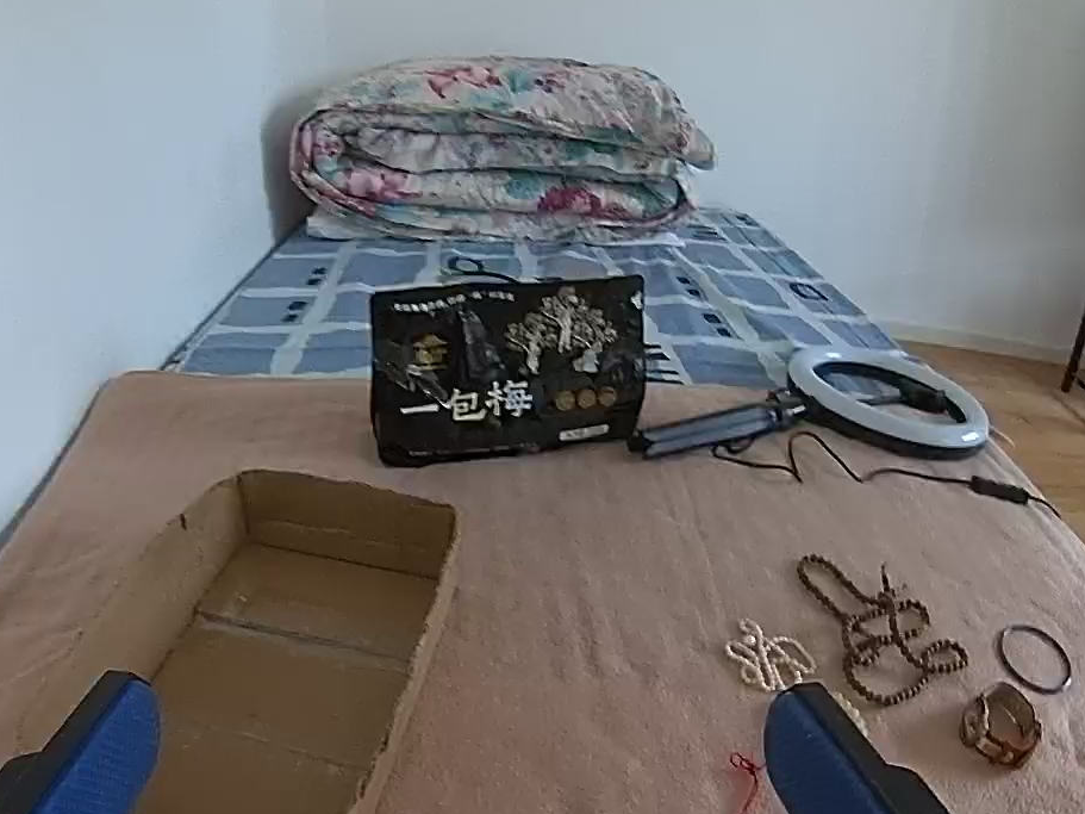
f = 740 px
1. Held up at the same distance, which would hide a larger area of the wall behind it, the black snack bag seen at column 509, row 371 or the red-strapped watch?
the black snack bag
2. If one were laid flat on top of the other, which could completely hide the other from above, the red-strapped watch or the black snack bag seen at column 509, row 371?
the black snack bag
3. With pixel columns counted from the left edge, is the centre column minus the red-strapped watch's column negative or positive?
negative
